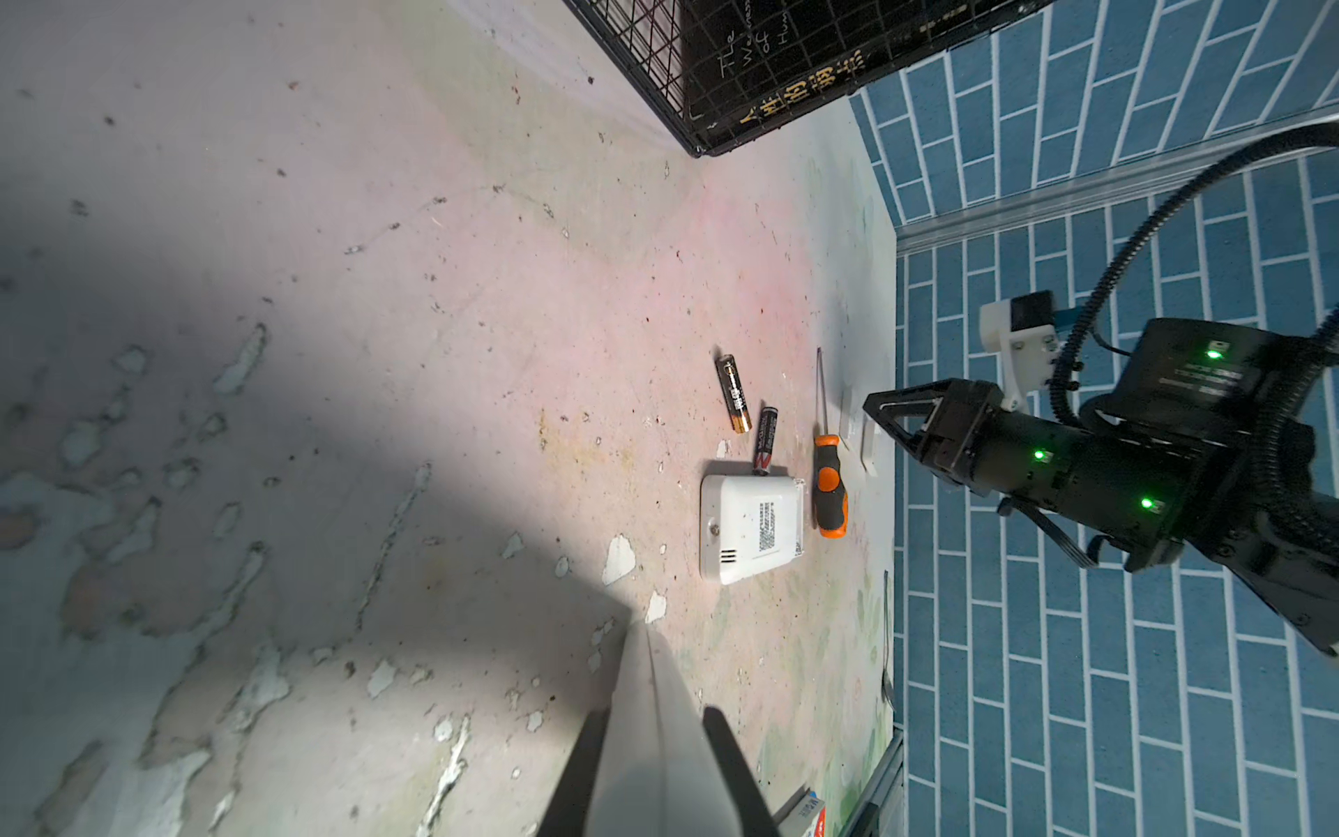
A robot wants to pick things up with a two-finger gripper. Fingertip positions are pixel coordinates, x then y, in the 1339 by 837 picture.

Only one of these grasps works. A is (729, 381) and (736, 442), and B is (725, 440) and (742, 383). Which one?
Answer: B

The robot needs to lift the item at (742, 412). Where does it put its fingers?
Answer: [[708, 409], [747, 384]]

